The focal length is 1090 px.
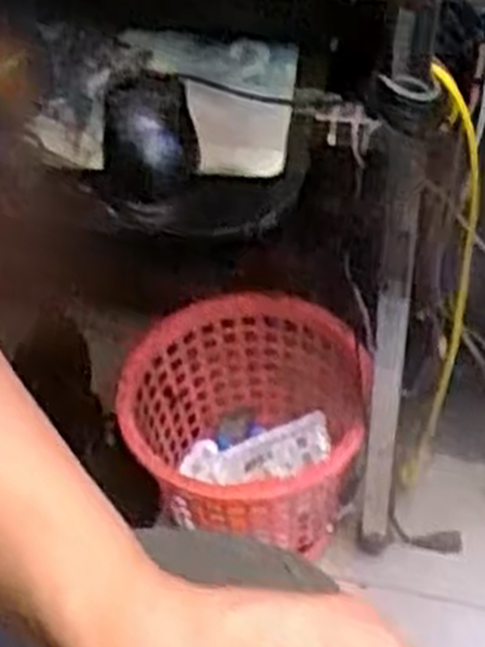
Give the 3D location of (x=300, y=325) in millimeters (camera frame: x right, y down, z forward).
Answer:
(66, 3, 1218)

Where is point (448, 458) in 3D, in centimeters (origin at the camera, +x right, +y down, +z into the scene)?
(25.5, 16.7, 133.4)

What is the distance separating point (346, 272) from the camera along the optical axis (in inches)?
44.32

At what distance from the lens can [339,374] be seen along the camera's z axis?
124.6cm

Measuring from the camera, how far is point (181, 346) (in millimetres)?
1218

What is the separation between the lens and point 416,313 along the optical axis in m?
1.126

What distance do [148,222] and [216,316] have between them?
19.43 inches

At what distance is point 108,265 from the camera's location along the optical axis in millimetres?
1297

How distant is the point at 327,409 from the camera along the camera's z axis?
4.232 feet

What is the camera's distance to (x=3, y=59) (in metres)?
0.810

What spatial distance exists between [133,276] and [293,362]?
21.3 cm

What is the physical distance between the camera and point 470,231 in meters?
0.980

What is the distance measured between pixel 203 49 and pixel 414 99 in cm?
17.2

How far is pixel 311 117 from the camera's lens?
0.793 m

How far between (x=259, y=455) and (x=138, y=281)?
9.94 inches

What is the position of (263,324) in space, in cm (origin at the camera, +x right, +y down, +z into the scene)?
(2.5, 0.1, 123.5)
